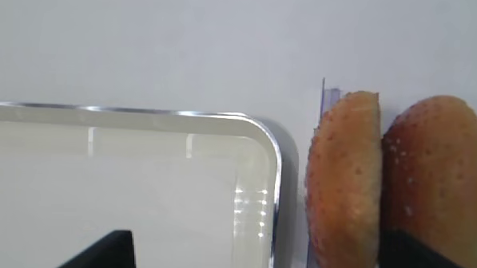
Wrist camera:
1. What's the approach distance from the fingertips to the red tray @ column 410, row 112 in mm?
no red tray visible
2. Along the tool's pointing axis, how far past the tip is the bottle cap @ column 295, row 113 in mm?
not in the image
